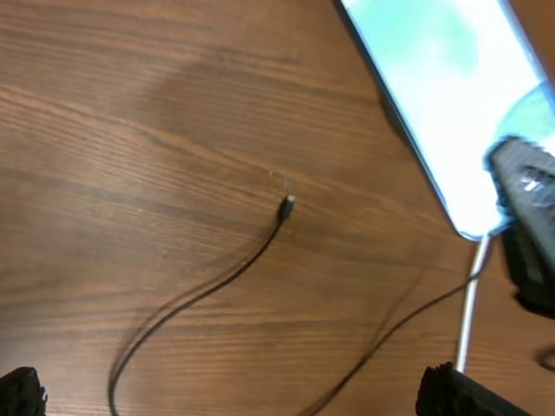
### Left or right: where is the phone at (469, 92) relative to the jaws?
Right.

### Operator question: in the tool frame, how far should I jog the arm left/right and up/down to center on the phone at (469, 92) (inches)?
Right: 4.9 inches / up: 1.7 inches.

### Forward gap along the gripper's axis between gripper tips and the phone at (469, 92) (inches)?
6.2 inches.

